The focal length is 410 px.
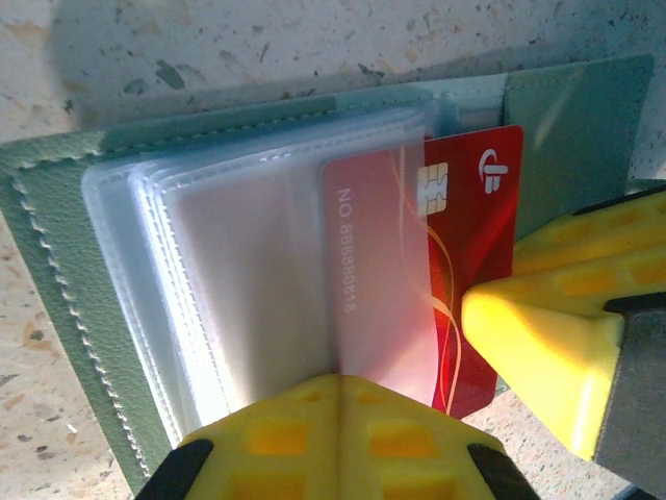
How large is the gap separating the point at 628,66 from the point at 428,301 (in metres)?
0.094

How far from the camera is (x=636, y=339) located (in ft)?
0.232

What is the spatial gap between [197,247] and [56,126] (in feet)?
0.094

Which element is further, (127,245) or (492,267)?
(492,267)

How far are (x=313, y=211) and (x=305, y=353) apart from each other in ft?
0.099

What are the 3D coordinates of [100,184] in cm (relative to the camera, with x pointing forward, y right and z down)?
(5.9, -3.4, -1.0)

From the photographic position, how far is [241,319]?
0.074 metres

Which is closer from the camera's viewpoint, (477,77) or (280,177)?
(280,177)

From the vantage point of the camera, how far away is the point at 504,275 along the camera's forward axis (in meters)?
0.107

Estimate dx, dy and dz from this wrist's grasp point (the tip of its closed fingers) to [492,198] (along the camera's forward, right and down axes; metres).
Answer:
(0.004, 0.037, -0.046)

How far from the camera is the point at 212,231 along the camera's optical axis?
66mm

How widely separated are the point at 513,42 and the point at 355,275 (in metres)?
0.073

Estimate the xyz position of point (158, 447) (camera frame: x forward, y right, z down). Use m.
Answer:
(0.081, -0.035, 0.040)

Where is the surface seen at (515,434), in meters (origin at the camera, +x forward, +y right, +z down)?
(0.170, 0.077, 0.079)

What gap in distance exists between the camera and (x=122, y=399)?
0.074m

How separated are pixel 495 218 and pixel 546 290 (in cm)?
2.1

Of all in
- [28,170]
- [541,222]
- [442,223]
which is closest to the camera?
[28,170]

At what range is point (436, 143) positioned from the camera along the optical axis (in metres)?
0.084

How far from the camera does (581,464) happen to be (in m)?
0.217

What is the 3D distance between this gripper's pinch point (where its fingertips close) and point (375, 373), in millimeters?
10

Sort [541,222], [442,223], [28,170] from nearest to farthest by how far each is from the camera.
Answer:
[28,170]
[442,223]
[541,222]

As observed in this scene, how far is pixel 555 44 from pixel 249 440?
4.76 inches

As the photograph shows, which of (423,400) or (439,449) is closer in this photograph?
(439,449)

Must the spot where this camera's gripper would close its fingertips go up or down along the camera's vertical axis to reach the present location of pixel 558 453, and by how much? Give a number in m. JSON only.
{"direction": "down", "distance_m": 0.067}

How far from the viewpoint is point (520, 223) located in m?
0.115

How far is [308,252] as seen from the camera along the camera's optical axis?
0.077m

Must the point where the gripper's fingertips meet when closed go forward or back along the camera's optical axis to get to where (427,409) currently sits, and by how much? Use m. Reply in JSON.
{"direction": "back", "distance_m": 0.020}
